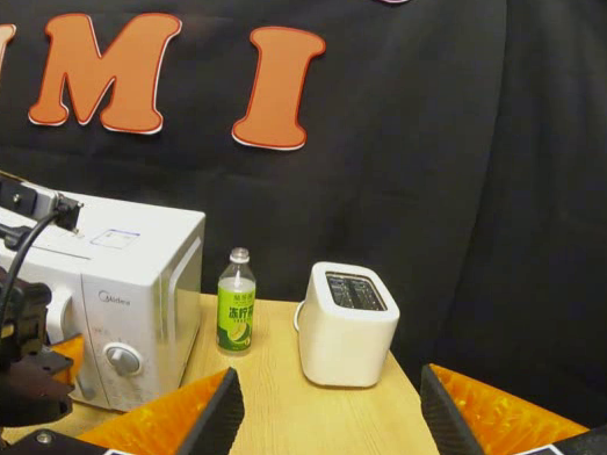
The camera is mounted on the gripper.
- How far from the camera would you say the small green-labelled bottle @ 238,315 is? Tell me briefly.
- Looks like 23.3 inches.
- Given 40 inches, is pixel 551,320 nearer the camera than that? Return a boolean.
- True
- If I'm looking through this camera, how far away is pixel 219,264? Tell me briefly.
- I'd say 31.7 inches.
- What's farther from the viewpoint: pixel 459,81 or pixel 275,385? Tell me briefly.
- Looks like pixel 459,81.
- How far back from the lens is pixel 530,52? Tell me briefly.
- Approximately 26.3 inches.
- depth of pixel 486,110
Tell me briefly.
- About 29.7 inches.
